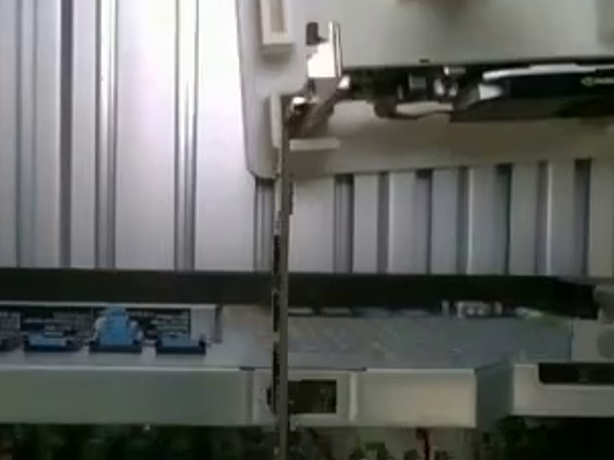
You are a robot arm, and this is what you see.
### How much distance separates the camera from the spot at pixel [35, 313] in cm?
36.5

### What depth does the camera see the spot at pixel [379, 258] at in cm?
40.4

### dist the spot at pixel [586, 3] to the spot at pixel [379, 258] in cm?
16.0

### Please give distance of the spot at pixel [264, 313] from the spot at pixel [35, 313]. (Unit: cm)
10.8

